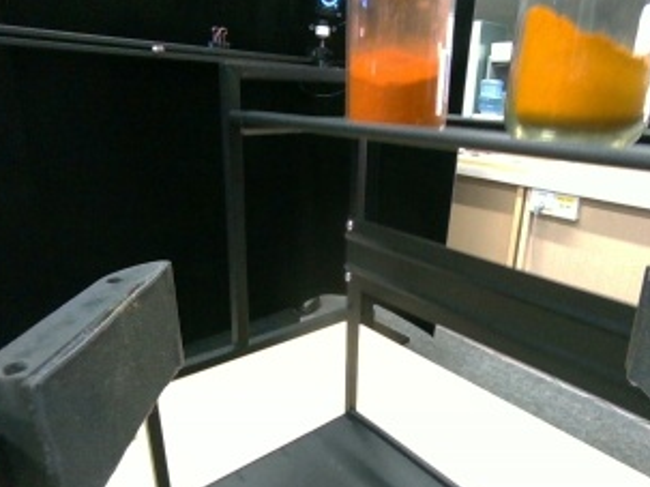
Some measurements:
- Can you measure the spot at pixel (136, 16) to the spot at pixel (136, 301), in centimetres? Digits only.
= 132.8
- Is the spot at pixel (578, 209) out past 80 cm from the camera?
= Yes.
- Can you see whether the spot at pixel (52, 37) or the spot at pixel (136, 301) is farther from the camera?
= spot at pixel (52, 37)
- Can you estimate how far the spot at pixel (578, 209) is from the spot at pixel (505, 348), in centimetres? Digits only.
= 143.0
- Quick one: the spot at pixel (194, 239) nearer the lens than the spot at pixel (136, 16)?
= No.
